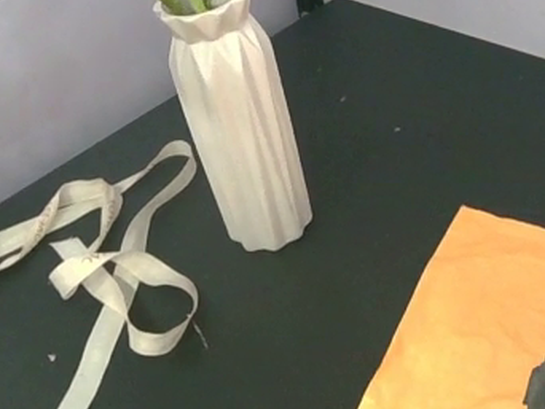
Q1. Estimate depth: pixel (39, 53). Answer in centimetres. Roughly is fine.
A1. approximately 71 centimetres

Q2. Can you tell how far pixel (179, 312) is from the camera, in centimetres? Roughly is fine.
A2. approximately 54 centimetres

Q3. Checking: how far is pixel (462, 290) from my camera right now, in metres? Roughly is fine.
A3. approximately 0.49 metres

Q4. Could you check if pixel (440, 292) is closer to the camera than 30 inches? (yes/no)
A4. yes

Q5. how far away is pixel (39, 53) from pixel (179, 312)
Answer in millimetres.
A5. approximately 380 millimetres

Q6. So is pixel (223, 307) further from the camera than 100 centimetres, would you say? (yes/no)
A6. no

